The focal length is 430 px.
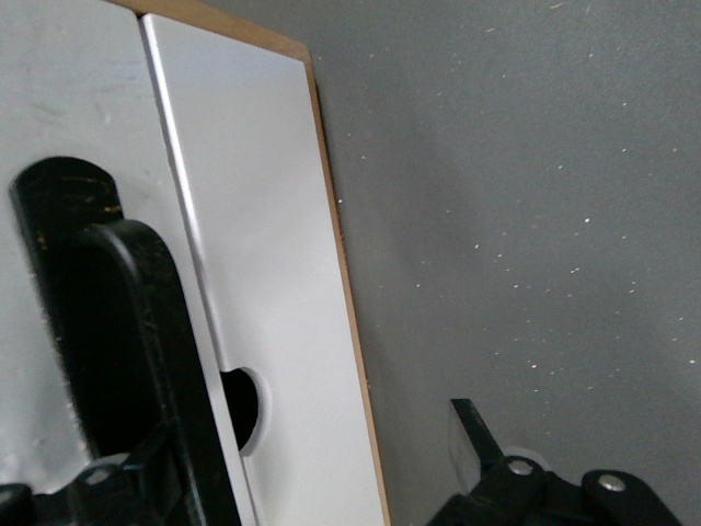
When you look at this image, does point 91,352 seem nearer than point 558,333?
Yes

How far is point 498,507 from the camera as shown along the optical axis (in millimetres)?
86

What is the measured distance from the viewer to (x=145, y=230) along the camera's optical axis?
0.12 metres

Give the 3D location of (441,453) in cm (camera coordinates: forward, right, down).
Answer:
(26.7, 5.6, 11.7)

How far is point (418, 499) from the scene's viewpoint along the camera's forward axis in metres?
0.28

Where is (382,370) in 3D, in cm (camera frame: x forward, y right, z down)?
(27.4, 1.9, 6.6)

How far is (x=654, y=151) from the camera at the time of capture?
7.14 inches

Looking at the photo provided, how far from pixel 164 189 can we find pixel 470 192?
0.15 m

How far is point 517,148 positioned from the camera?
0.680ft

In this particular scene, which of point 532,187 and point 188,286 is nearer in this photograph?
point 188,286

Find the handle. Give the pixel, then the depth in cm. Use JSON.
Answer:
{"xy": [98, 328], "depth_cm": 12.8}

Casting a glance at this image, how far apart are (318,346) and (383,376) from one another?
0.07m

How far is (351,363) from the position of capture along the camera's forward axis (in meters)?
0.25

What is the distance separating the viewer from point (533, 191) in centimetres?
20.8

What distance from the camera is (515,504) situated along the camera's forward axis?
90 millimetres

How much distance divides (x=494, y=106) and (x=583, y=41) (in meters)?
0.04

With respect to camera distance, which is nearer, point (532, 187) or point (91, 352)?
point (91, 352)

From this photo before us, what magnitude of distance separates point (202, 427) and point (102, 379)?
0.112 feet
